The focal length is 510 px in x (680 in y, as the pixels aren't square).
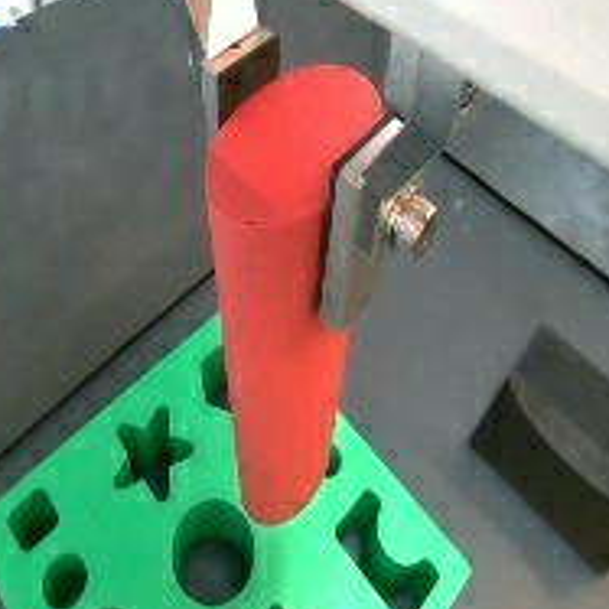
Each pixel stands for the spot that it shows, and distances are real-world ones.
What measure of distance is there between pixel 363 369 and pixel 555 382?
164mm

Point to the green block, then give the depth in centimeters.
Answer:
[190,379], 37.5 centimeters

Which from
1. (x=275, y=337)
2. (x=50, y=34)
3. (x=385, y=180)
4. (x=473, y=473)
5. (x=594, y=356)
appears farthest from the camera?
(x=594, y=356)

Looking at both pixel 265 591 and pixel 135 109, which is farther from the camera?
pixel 135 109

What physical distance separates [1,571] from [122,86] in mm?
294

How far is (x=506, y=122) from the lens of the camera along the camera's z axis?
603 millimetres

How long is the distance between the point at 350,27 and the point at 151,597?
0.480m

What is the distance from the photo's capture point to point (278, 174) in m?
0.133

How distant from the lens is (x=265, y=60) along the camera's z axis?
14.9cm

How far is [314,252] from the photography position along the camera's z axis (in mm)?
135

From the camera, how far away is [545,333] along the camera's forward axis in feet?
1.512

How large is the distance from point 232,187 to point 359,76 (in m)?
0.049

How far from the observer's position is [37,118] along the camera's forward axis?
375 millimetres

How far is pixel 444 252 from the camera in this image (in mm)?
548

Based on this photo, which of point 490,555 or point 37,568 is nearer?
point 37,568

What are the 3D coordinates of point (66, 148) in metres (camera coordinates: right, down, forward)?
(-0.188, -0.093, 0.393)

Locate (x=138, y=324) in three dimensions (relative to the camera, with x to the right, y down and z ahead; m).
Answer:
(-0.147, 0.013, 0.440)

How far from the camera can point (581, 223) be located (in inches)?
22.16
